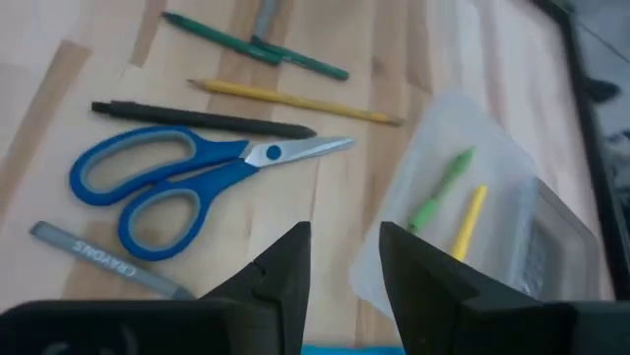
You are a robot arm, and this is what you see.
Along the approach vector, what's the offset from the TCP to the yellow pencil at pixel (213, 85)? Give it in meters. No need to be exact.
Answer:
0.13 meters
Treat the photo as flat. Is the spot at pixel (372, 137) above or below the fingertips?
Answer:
Above
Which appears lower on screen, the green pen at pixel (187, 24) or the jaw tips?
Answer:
The jaw tips
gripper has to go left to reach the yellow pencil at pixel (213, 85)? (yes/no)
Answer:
Yes
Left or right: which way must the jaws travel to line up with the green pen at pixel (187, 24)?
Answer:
Left
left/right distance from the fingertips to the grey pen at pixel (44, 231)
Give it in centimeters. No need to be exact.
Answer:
14 centimeters to the left
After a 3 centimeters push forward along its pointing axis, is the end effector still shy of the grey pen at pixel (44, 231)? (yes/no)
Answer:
Yes
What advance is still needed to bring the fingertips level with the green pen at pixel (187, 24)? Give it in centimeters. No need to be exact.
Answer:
15 centimeters
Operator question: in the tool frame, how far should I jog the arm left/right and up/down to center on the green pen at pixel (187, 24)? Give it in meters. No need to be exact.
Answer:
0.10 meters to the left, 0.08 meters up
